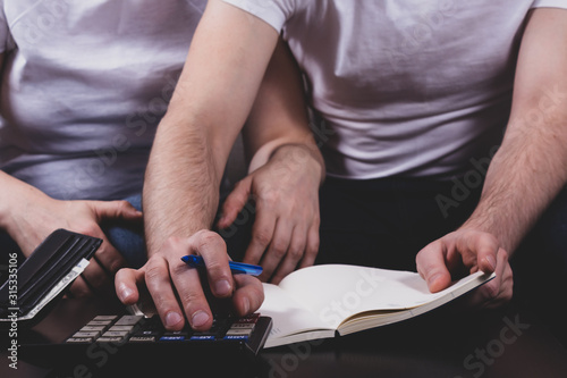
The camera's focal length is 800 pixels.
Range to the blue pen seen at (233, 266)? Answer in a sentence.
The blue pen seen at (233, 266) appears at a camera distance of 67.1 cm.

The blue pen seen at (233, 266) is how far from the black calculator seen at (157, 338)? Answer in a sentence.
Going straight from the black calculator seen at (157, 338) to the blue pen seen at (233, 266) covers 8.8 cm.

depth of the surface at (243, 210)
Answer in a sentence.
The range from the camera to the surface at (243, 210) is 97.3 cm.

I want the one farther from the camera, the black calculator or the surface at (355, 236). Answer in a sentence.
Of the black calculator and the surface at (355, 236), the more distant from the viewpoint is the surface at (355, 236).

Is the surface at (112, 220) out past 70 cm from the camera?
yep

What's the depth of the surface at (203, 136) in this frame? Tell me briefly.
The camera depth at the surface at (203, 136) is 99.3 cm.

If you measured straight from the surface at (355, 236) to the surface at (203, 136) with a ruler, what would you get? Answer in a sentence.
The surface at (355, 236) and the surface at (203, 136) sit about 22.5 cm from each other.

